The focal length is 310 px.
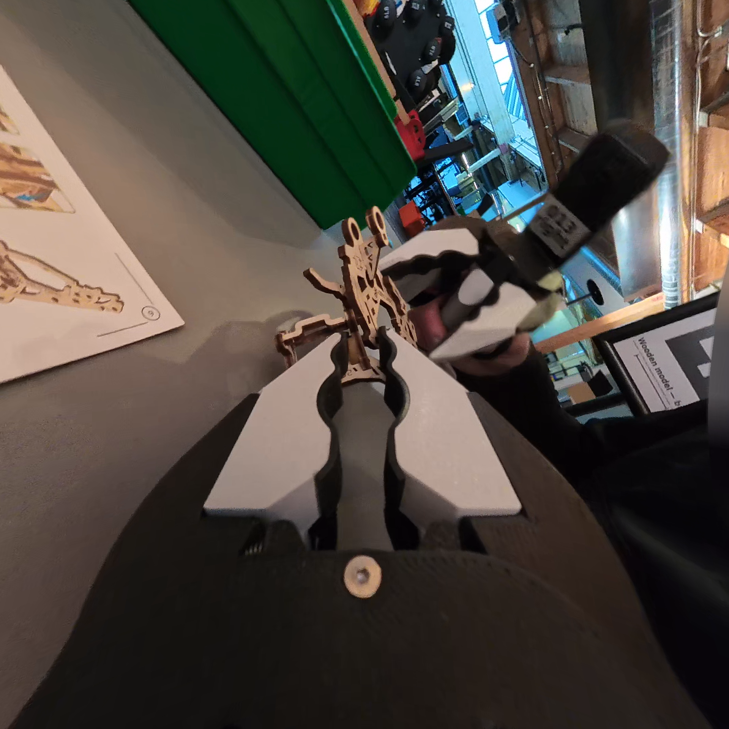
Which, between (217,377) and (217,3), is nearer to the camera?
(217,377)

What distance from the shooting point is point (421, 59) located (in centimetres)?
128.7

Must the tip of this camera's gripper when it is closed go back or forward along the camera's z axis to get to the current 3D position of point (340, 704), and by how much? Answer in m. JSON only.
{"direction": "back", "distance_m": 0.114}

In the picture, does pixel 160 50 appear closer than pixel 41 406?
No

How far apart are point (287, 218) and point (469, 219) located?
145mm

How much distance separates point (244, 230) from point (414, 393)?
169mm

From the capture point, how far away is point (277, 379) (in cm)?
10.0

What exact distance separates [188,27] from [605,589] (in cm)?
33.1

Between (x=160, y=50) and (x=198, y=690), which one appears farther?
(x=160, y=50)

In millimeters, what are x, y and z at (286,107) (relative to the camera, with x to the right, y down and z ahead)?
(-57, -189, 225)

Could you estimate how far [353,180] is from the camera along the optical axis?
10.28 inches

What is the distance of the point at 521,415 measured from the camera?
0.35m

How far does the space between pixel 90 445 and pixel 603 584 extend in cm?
13.2

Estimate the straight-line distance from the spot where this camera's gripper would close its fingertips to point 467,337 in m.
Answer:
0.06

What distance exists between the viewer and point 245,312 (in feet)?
0.56

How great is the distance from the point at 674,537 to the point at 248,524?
0.30m

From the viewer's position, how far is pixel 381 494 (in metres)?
0.21

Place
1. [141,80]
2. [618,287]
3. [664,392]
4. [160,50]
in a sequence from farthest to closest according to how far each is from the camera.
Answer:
[618,287] > [664,392] > [160,50] > [141,80]

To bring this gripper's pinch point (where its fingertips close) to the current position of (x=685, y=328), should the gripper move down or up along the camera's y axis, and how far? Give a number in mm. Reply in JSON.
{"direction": "up", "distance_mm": 46}

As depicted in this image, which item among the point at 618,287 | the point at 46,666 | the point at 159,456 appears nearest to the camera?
the point at 46,666

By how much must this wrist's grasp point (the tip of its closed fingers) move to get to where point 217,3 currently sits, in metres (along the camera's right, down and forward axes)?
(-0.090, -0.205, 0.036)

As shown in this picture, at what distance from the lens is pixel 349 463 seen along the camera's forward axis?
0.20 metres

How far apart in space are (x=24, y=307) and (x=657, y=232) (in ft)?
18.75

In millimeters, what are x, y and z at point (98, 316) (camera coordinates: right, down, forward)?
(-94, -17, 108)

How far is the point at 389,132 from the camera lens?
0.766ft

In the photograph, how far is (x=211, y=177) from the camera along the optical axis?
0.630ft

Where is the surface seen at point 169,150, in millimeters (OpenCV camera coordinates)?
(-109, -119, 170)
